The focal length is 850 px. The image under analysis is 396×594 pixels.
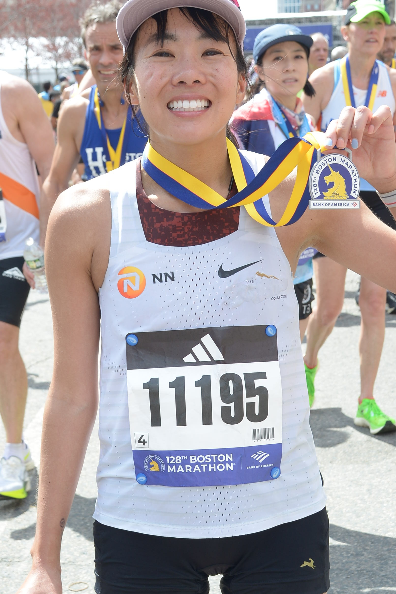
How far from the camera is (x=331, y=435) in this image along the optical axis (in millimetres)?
5154

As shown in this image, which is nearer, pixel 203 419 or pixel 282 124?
pixel 203 419

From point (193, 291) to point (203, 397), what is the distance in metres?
0.22

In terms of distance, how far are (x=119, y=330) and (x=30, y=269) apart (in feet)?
8.93

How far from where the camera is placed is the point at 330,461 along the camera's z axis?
4.74 metres

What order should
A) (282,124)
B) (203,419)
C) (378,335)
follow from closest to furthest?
(203,419), (282,124), (378,335)

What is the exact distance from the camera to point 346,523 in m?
3.98

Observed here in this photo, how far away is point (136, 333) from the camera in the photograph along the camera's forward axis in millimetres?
1746

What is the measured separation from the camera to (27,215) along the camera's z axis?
4.66 m

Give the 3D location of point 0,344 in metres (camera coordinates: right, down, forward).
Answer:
(-1.02, 0.24, 4.41)

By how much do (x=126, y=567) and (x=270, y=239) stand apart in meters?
0.73

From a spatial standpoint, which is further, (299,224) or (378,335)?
(378,335)

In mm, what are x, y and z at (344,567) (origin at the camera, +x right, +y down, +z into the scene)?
(618, 1137, 3582)

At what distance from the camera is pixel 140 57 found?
1.84 metres

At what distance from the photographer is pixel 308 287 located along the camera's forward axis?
4.73 metres

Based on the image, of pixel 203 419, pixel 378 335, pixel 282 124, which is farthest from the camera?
pixel 378 335

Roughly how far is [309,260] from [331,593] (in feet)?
5.95

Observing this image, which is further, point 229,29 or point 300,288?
point 300,288

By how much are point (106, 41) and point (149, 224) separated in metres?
3.22

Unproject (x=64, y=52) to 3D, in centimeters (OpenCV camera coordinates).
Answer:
(-737, -1344, 4707)

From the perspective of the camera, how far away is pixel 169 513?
5.61 feet

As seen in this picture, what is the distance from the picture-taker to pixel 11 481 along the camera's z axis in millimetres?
4430

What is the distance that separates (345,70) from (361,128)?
3.62m
